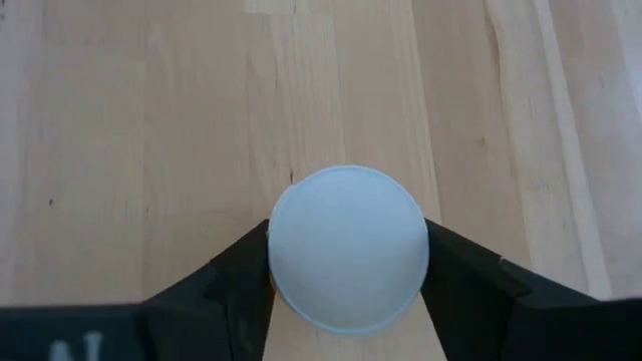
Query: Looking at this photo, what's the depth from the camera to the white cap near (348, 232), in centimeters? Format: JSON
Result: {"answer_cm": 8.8}
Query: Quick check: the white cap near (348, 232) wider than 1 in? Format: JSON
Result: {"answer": true}
